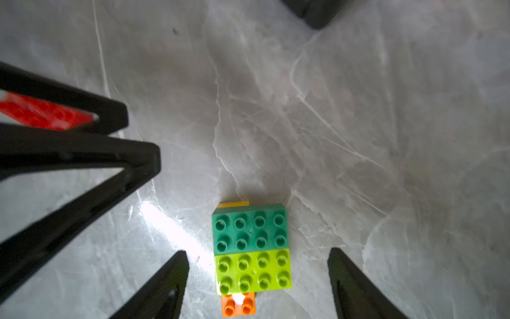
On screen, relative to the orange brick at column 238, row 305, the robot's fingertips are higher.
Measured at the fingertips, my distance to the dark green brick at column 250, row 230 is 2.2 inches.
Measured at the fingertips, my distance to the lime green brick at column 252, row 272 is 2.6 inches.
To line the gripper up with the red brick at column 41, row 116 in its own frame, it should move 7.7 inches left and 1.9 inches up.
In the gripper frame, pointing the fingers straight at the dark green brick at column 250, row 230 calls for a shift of 0.2 inches left and 1.2 inches down.
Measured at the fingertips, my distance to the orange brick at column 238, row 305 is 4.0 inches.
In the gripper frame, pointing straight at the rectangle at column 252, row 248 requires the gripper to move down.
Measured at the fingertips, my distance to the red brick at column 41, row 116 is 8.8 inches.
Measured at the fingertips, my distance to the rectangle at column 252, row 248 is 2.3 inches.
